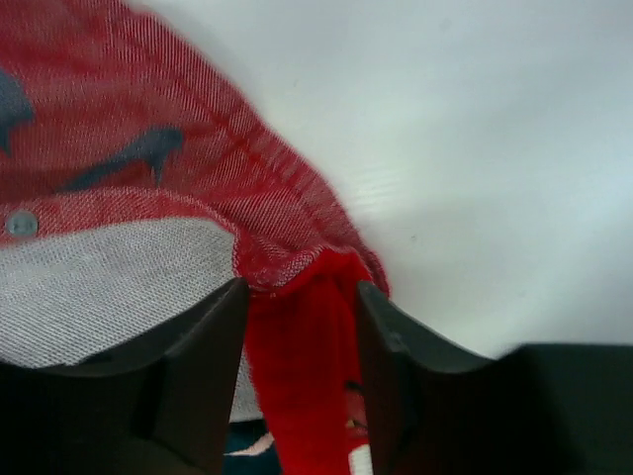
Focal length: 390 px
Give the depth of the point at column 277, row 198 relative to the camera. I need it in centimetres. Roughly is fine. Roughly 20 cm
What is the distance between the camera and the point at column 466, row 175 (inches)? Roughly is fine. Roughly 10 in
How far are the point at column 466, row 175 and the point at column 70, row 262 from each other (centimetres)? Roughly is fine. Roughly 22 cm
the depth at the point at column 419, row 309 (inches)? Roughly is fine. Roughly 9 in
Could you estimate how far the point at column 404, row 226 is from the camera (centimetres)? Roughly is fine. Roughly 24 cm
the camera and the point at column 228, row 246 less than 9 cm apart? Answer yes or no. No
